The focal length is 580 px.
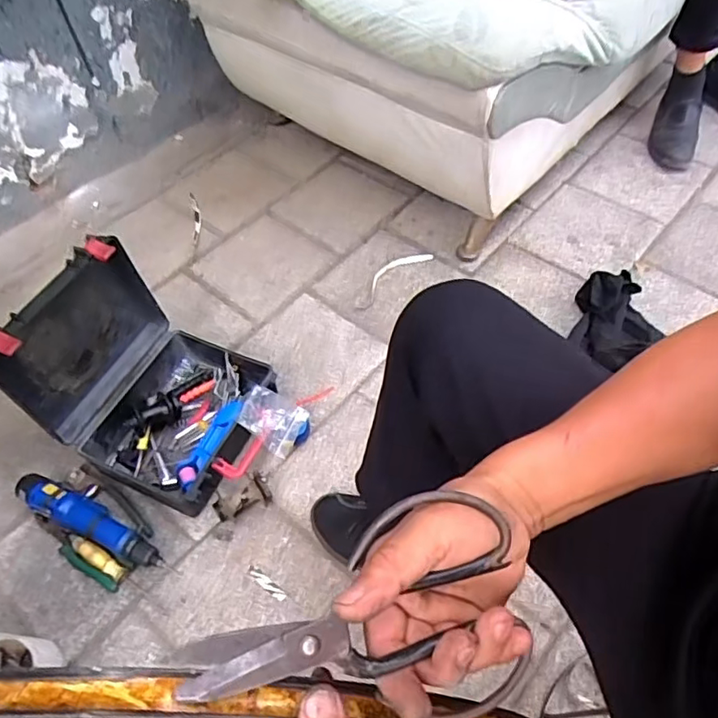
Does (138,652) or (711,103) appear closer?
(138,652)

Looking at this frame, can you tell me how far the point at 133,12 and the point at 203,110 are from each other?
0.290 meters

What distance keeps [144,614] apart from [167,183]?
38.61 inches

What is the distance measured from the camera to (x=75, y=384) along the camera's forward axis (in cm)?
94.6

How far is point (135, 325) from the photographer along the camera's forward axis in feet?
3.333

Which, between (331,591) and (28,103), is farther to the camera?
(28,103)

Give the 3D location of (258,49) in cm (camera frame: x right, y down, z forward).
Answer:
(-20.5, -63.0, 120.4)

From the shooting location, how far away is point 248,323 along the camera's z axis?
1161 mm

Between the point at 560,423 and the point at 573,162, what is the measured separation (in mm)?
1168

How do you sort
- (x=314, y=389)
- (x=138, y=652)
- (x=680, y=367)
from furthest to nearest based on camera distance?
(x=314, y=389)
(x=138, y=652)
(x=680, y=367)

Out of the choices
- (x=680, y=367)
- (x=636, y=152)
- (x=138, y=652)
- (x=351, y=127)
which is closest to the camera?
(x=680, y=367)

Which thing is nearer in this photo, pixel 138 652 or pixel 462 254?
pixel 138 652

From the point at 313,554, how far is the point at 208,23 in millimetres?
1096

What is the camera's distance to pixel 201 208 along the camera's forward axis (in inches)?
52.83

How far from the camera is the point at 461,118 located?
100.4 cm

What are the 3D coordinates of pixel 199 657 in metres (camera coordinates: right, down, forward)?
(-0.086, 0.161, 0.312)

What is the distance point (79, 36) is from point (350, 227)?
0.651 meters

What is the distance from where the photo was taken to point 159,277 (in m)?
1.251

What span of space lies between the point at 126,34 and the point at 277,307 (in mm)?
659

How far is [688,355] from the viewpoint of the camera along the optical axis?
0.369 meters

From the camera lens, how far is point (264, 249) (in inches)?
48.75

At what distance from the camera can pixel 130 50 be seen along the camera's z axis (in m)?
1.267

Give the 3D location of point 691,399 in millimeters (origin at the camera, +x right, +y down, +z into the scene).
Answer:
(209, 26, 366)
